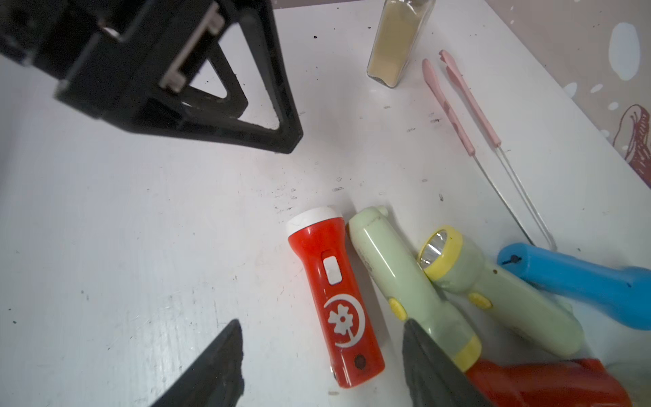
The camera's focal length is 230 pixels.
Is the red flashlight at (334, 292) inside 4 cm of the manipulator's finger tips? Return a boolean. false
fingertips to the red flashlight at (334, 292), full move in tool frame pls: right: 0.7 cm / down: 4.0 cm / forward: 5.7 cm
